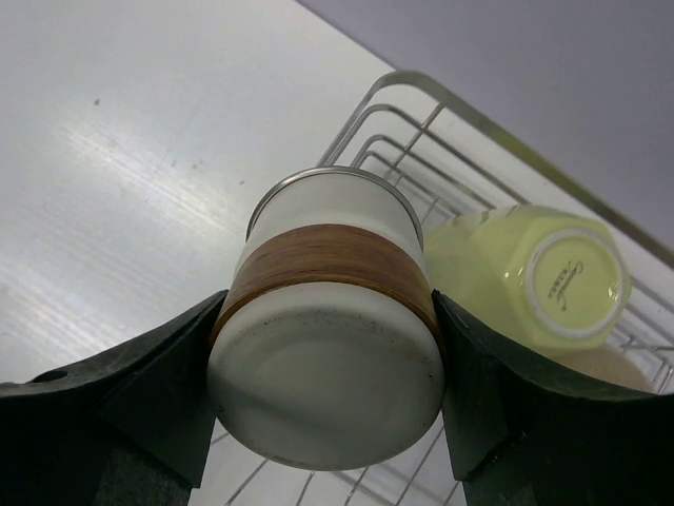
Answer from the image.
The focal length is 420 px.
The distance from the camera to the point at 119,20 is 29.2 cm.
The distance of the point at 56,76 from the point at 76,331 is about 17.8 cm.
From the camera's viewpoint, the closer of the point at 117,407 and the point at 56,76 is the point at 117,407.
